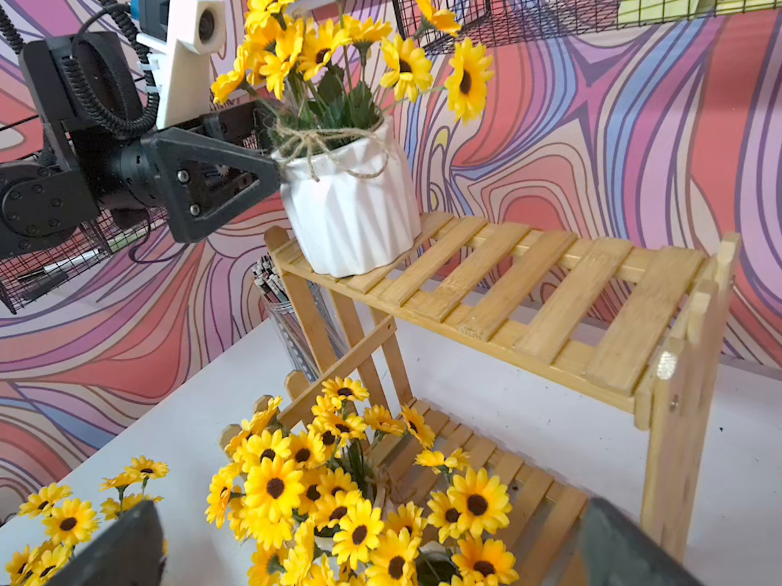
Input: State the distance between the gripper fingertips and the white ribbed sunflower pot at x=354, y=220. Tell me briefly.
Output: I'd put it at 20.2 cm.
